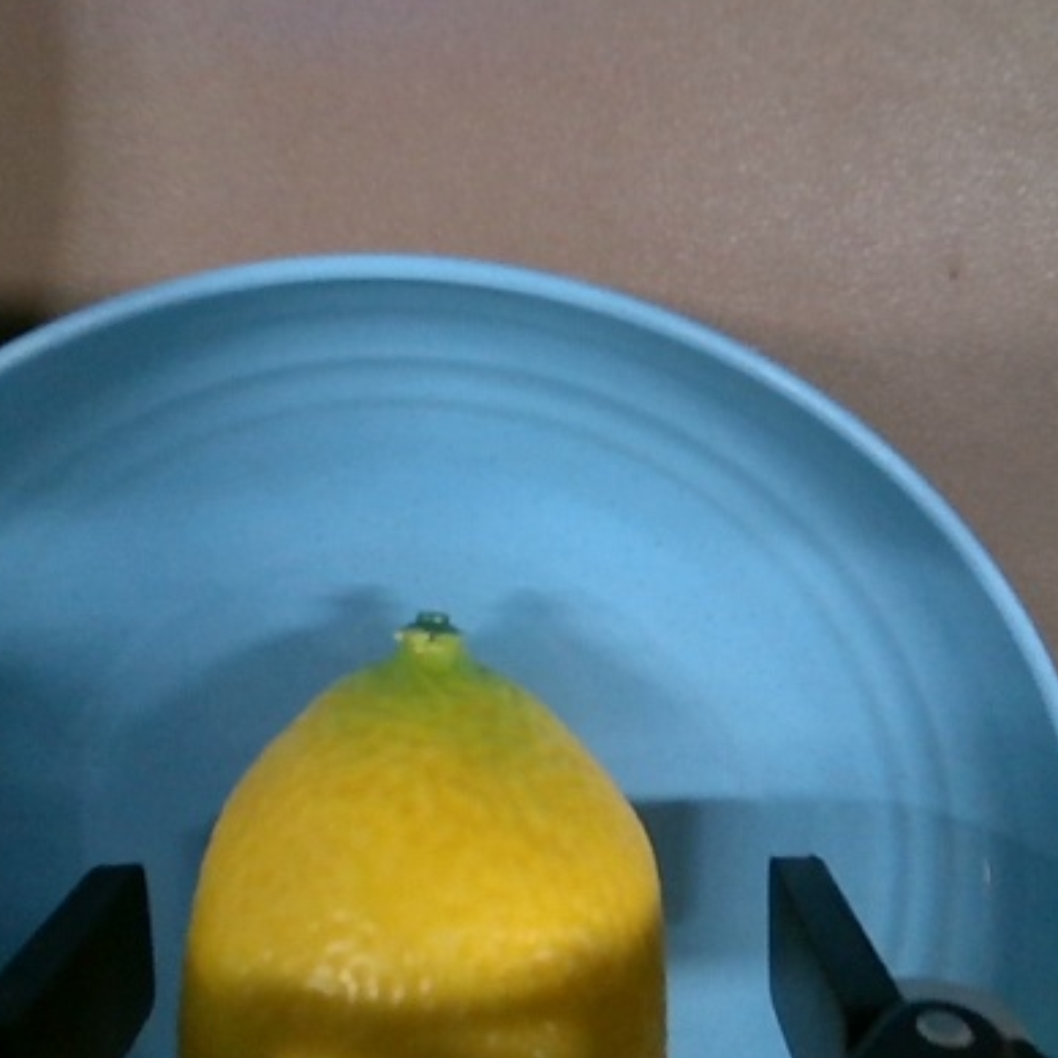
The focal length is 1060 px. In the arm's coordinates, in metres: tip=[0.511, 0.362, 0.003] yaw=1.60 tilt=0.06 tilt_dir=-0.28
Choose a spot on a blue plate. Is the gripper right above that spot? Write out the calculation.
Blue plate: pixel (741, 518)
Where the gripper would land: (463, 862)
Error right in the picture ≈ 0.041 m
Error up in the picture ≈ 0.058 m
Picture right, in the arm's axes = (cos(yaw), sin(yaw)) = (cos(1.60), sin(1.60)) = (-0.029, 1.000)
Picture up, in the arm's axes = (-sin(yaw), cos(yaw)) = (-1.000, -0.029)
Move = error right × picture right + error up × picture up = 0.041 × (-0.029, 1.000) + 0.058 × (-1.000, -0.029) = (-0.059, 0.039) m
New position = tip + move = (0.511, 0.362) + (-0.059, 0.039) = (0.452, 0.401) m
Distance to move = √((-0.059)² + 0.039²) = 0.071 m
Lined up (within 0.02 m)? 0.071 ≥ 0.02, so no
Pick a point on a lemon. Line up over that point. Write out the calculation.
Lemon: pixel (431, 898)
Where the gripper would land: (463, 862)
Error right in the picture ≈ 0.002 m
Error up in the picture ≈ 0.027 m, ignoring height (the point only appears below the landing spot because of the viewpoint)
Picture right, in the arm's axes = (cos(yaw), sin(yaw)) = (cos(1.60), sin(1.60)) = (-0.029, 1.000)
Picture up, in the arm's axes = (-sin(yaw), cos(yaw)) = (-1.000, -0.029)
Move = error right × picture right + error up × picture up = 0.002 × (-0.029, 1.000) + 0.027 × (-1.000, -0.029) = (-0.027, 0.001) m
New position = tip + move = (0.511, 0.362) + (-0.027, 0.001) = (0.484, 0.363) m
Distance to move = √((-0.027)² + 0.001²) = 0.027 m
Lined up already (within 0.02 m)? 0.027 ≥ 0.02, so no
